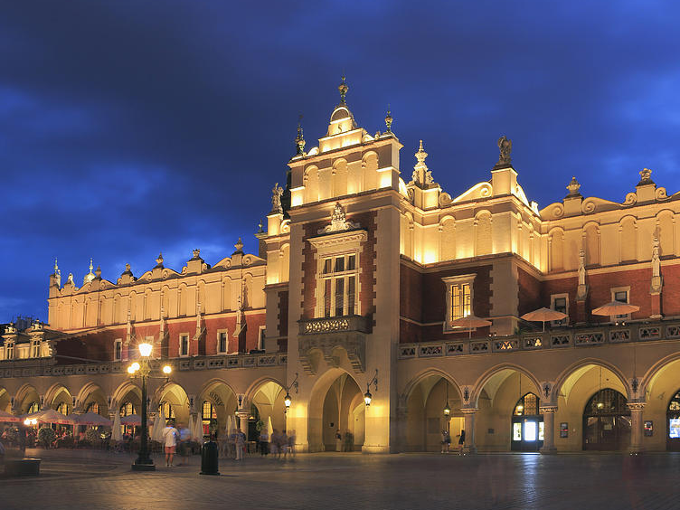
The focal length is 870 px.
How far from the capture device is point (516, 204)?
47527 millimetres

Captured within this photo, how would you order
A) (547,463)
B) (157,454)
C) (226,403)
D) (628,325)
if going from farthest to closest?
(226,403) > (157,454) > (628,325) > (547,463)

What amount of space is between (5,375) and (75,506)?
51.9 metres

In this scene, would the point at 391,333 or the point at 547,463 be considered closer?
the point at 547,463

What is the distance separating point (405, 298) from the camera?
47.4 metres

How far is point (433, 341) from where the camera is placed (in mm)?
46271

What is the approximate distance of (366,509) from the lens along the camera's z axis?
51.6 feet

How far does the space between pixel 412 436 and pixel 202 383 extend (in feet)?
45.9

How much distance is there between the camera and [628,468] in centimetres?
2569

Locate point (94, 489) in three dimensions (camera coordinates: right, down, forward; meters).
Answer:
(-5.75, 5.49, 20.49)

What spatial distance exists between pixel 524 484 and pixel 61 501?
1041cm

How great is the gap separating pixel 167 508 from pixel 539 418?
32514mm

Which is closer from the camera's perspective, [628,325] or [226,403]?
[628,325]

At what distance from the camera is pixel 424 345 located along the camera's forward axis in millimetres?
45001

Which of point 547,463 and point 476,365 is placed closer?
point 547,463

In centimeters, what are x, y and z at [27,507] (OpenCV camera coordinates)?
(-570, 462, 1600)

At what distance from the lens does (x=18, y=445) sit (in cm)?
3886

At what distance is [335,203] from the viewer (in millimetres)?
49495

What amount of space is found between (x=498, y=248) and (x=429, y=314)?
5.51 meters

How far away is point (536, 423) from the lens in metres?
45.5

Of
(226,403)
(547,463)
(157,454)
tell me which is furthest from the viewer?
(226,403)

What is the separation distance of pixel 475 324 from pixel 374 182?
32.6 ft

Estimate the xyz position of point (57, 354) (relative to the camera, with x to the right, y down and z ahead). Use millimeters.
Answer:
(-20764, 7279, 64433)
